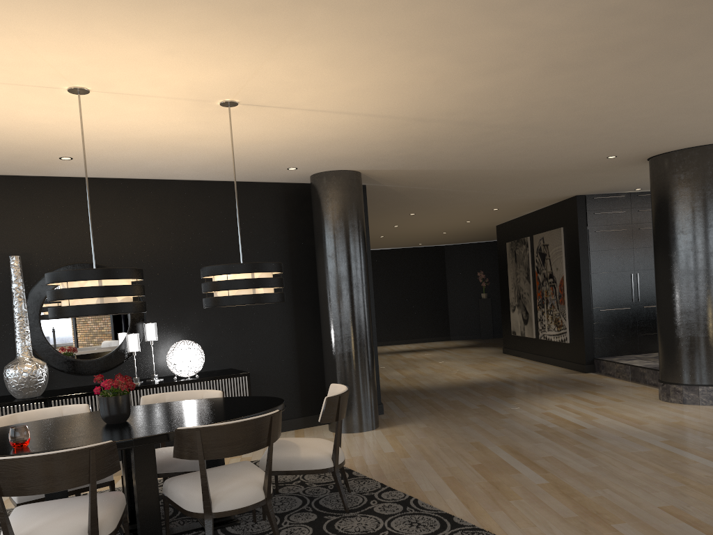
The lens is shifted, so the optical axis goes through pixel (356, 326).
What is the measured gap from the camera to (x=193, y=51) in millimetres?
3164

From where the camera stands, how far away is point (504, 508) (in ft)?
12.9

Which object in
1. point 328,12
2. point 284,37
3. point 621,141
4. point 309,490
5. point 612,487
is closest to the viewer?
point 328,12

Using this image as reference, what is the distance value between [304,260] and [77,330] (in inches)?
96.4

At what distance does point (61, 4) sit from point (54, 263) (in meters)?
3.55

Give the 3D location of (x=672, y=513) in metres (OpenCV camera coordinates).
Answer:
(1.88, 1.11, 3.65)

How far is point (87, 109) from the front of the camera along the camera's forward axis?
12.9ft

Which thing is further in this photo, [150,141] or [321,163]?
[321,163]

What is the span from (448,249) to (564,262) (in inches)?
304

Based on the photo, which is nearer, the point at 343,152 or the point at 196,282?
the point at 343,152

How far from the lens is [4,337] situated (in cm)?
551

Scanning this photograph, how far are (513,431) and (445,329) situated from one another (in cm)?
1171

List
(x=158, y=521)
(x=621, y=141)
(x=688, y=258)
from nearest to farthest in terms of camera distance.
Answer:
1. (x=158, y=521)
2. (x=621, y=141)
3. (x=688, y=258)

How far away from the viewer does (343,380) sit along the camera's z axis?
6431 mm

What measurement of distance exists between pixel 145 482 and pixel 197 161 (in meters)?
3.13

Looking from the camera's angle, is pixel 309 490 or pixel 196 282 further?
pixel 196 282

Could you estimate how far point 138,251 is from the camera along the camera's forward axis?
6.05 meters

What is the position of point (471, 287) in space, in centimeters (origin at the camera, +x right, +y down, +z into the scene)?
(325, -111, 1746)

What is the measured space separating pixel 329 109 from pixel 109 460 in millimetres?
2724

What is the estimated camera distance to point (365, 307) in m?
6.50

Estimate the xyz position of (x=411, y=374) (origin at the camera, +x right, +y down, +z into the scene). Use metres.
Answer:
(0.96, 0.85, 10.85)

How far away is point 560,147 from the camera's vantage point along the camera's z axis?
6.01 metres

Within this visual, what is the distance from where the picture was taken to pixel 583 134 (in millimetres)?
5540
